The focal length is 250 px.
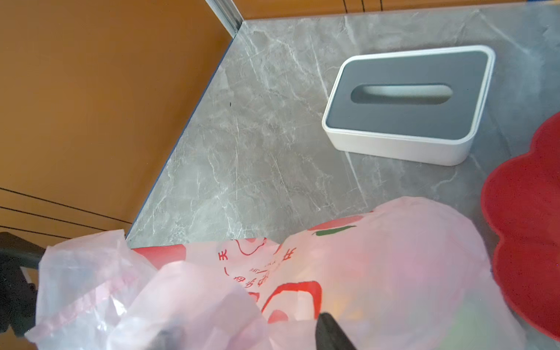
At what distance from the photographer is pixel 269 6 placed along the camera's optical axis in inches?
25.03

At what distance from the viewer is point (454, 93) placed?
31.7 centimetres

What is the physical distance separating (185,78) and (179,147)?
0.610 ft

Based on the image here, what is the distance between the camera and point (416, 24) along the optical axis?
1.458 feet

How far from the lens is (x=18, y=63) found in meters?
0.42

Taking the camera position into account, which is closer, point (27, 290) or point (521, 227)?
point (27, 290)

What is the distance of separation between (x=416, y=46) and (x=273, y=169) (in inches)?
11.71

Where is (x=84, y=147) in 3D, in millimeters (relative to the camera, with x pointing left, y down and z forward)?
(454, -59, 531)

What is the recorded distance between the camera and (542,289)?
25.0 cm

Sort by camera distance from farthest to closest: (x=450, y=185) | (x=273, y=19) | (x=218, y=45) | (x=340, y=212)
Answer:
(x=218, y=45) > (x=273, y=19) > (x=340, y=212) > (x=450, y=185)

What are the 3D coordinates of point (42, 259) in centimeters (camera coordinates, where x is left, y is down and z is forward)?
(14.0, 4.6, 13.0)

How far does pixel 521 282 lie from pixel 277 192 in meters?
0.31

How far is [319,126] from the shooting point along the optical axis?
0.46m

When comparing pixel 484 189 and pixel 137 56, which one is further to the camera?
pixel 137 56

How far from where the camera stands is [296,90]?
0.52 metres

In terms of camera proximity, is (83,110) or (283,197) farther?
(83,110)

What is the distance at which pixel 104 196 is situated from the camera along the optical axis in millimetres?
593

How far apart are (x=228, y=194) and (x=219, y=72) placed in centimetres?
34.3

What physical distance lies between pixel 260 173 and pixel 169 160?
11.84 inches

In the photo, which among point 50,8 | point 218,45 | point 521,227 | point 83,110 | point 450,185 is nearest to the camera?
point 521,227

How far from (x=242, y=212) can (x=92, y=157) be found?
1.296ft

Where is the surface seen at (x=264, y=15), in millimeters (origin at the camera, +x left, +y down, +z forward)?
(46, -396, 673)

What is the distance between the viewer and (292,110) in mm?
502
